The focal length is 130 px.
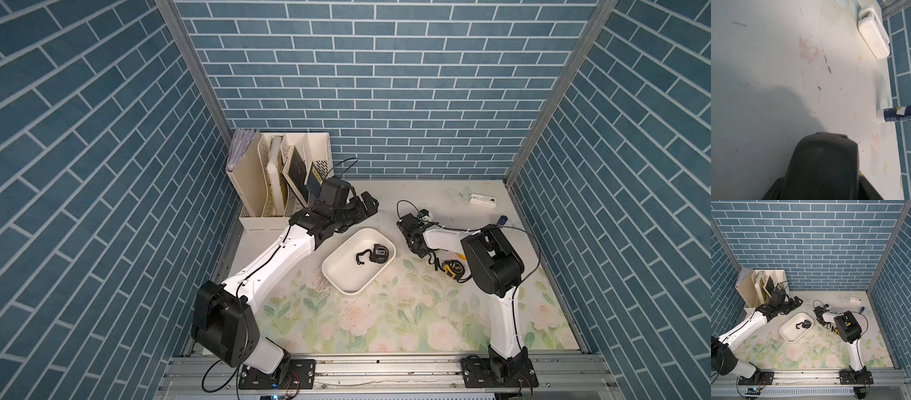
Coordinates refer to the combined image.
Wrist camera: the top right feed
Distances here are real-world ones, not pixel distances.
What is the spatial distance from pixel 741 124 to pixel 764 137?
0.02m

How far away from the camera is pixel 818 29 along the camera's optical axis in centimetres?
15.8

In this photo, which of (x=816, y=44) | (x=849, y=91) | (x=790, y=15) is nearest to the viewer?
(x=790, y=15)

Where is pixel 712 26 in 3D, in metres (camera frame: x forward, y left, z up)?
(0.084, 0.059, 0.041)

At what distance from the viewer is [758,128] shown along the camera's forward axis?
9.2cm

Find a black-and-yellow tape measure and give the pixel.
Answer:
(821, 165)

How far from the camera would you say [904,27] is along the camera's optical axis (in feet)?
1.29

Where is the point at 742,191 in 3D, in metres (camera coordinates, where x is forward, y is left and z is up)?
(0.079, 0.042, -0.053)

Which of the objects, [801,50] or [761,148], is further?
[801,50]

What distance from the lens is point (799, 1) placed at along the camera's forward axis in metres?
0.14

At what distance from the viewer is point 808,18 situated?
14.8 cm

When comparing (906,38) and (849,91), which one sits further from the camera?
(906,38)

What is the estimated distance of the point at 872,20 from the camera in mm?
226

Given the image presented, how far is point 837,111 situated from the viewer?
0.533 ft

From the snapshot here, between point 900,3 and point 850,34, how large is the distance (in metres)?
0.31

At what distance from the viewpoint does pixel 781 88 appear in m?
0.11

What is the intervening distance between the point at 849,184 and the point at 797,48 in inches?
4.49

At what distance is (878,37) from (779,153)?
0.857ft
